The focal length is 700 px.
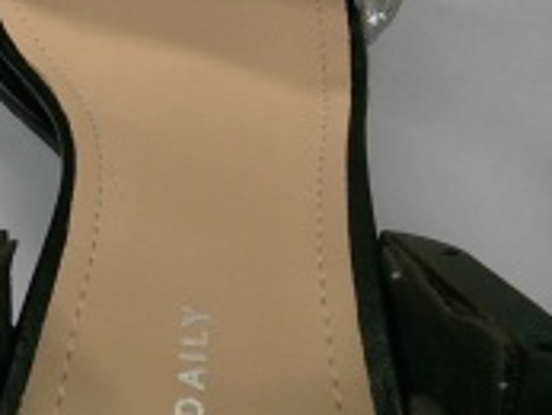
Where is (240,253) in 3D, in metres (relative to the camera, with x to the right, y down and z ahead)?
(-0.005, 0.007, 0.099)

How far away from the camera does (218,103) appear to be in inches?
5.05

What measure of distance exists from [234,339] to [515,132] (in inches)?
5.19

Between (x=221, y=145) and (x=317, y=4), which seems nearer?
(x=221, y=145)

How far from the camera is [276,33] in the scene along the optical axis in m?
0.149

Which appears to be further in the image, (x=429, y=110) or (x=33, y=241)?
(x=429, y=110)

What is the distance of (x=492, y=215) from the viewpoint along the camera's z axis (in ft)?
0.607

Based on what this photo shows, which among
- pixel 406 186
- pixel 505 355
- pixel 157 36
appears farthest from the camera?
pixel 406 186

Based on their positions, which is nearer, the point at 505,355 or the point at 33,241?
the point at 505,355

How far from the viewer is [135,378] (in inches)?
3.29

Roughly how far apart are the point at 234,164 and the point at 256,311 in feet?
0.100

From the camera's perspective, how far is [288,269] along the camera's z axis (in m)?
0.099

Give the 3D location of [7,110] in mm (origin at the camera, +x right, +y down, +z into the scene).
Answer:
(-71, -26, 176)

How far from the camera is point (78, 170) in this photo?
10.8 centimetres

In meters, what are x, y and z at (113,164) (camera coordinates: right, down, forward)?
(-0.026, -0.007, 0.111)

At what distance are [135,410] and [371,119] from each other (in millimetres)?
128

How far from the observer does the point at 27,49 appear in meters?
0.131

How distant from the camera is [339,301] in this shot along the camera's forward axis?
0.319 feet

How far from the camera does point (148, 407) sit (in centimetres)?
8.1

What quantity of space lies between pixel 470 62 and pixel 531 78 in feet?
0.054

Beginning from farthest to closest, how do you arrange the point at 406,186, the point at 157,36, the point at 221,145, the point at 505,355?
the point at 406,186 > the point at 157,36 > the point at 221,145 > the point at 505,355

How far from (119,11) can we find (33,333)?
0.085m

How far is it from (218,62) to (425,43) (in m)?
0.088
